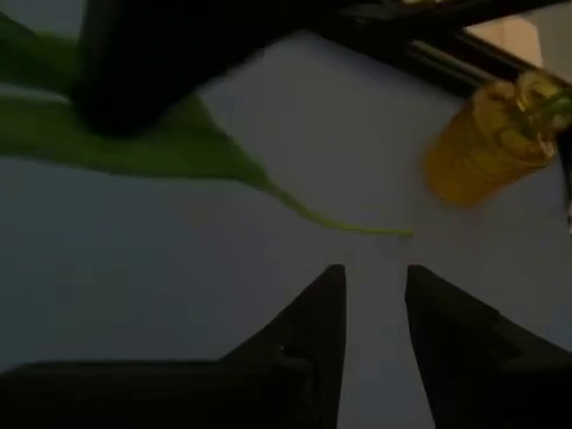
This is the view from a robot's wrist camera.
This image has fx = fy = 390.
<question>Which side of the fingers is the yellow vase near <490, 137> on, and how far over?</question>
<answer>Should be 3.4 inches right.</answer>
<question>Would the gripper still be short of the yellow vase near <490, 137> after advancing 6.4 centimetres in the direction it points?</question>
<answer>yes</answer>
